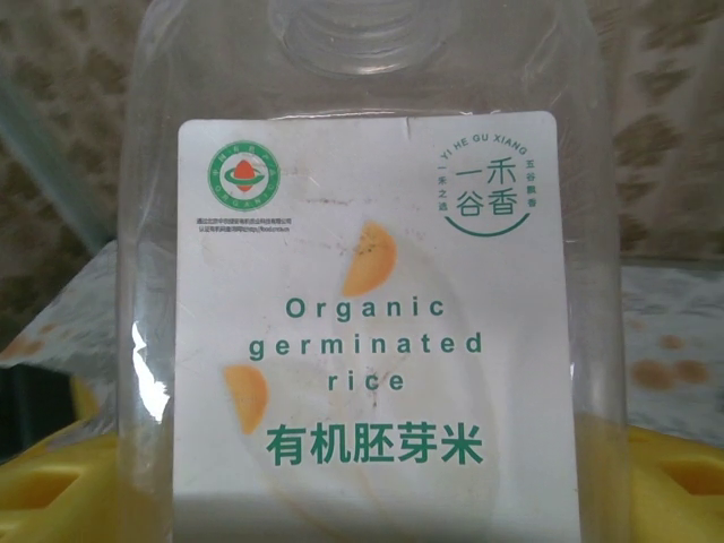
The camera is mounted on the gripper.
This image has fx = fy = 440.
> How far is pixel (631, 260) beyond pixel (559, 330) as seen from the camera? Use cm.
The gap is 52.9 centimeters.
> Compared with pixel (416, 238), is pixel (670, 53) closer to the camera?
No
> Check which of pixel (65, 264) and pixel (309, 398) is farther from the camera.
Looks like pixel (65, 264).
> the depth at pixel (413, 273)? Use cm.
Close to 7.1 centimeters.
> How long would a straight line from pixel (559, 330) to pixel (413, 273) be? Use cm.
The distance is about 2.5 centimeters.
